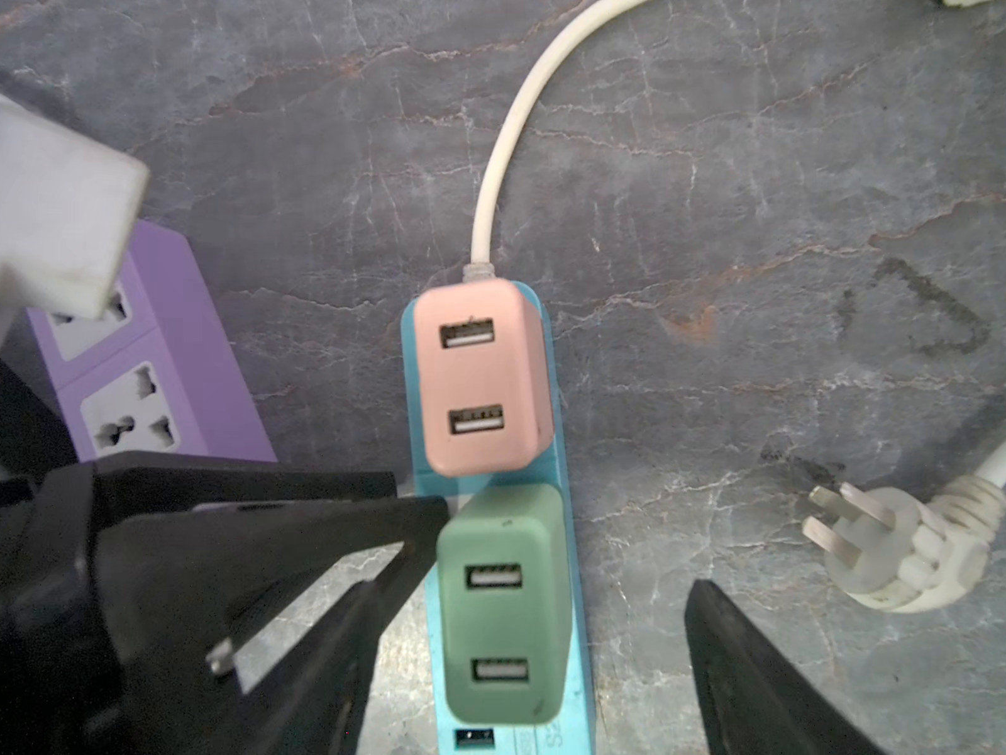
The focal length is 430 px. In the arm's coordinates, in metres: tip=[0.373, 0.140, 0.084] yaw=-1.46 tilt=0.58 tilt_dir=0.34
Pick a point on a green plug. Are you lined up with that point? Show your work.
Green plug: pixel (503, 608)
Where the gripper would land: (526, 606)
Offset right in the picture ≈ -0.004 m
Offset up in the picture ≈ 0.002 m
Picture right, in the arm's axes = (cos(yaw), sin(yaw)) = (cos(-1.46), sin(-1.46)) = (0.111, -0.994)
Picture up, in the arm's axes = (-sin(yaw), cos(yaw)) = (0.994, 0.111)
Move = offset right × picture right + offset up × picture up = -0.004 × (0.111, -0.994) + 0.002 × (0.994, 0.111) = (0.002, 0.004) m
New position = tip + move = (0.373, 0.140) + (0.002, 0.004) = (0.375, 0.144) m
Length of the move = √(0.002² + 0.004²) = 0.004 m
Lined up (within 0.02 m)? 0.004 < 0.02, so yes
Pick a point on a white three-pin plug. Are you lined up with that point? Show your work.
White three-pin plug: pixel (888, 549)
Where the gripper would land: (526, 606)
Offset right in the picture ≈ 0.101 m
Offset up in the picture ≈ 0.003 m
Picture right, in the arm's axes = (cos(yaw), sin(yaw)) = (cos(-1.46), sin(-1.46)) = (0.111, -0.994)
Picture up, in the arm's axes = (-sin(yaw), cos(yaw)) = (0.994, 0.111)
Move = offset right × picture right + offset up × picture up = 0.101 × (0.111, -0.994) + 0.003 × (0.994, 0.111) = (0.014, -0.100) m
New position = tip + move = (0.373, 0.140) + (0.014, -0.100) = (0.387, 0.040) m
Length of the move = √(0.014² + (-0.100)²) = 0.101 m
Lined up (within 0.02 m)? 0.101 ≥ 0.02, so no
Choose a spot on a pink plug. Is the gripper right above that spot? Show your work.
Pink plug: pixel (476, 379)
Where the gripper would land: (526, 606)
Offset right in the picture ≈ -0.010 m
Offset up in the picture ≈ 0.047 m
Picture right, in the arm's axes = (cos(yaw), sin(yaw)) = (cos(-1.46), sin(-1.46)) = (0.111, -0.994)
Picture up, in the arm's axes = (-sin(yaw), cos(yaw)) = (0.994, 0.111)
Move = offset right × picture right + offset up × picture up = -0.010 × (0.111, -0.994) + 0.047 × (0.994, 0.111) = (0.046, 0.015) m
New position = tip + move = (0.373, 0.140) + (0.046, 0.015) = (0.419, 0.155) m
Length of the move = √(0.046² + 0.015²) = 0.048 m
Lined up (within 0.02 m)? 0.048 ≥ 0.02, so no
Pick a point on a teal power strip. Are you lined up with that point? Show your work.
Teal power strip: pixel (557, 470)
Where the gripper would land: (526, 606)
Offset right in the picture ≈ 0.005 m
Offset up in the picture ≈ 0.023 m
Picture right, in the arm's axes = (cos(yaw), sin(yaw)) = (cos(-1.46), sin(-1.46)) = (0.111, -0.994)
Picture up, in the arm's axes = (-sin(yaw), cos(yaw)) = (0.994, 0.111)
Move = offset right × picture right + offset up × picture up = 0.005 × (0.111, -0.994) + 0.023 × (0.994, 0.111) = (0.023, -0.002) m
New position = tip + move = (0.373, 0.140) + (0.023, -0.002) = (0.396, 0.138) m
Length of the move = √(0.023² + (-0.002)²) = 0.023 m
Lined up (within 0.02 m)? 0.023 ≥ 0.02, so no
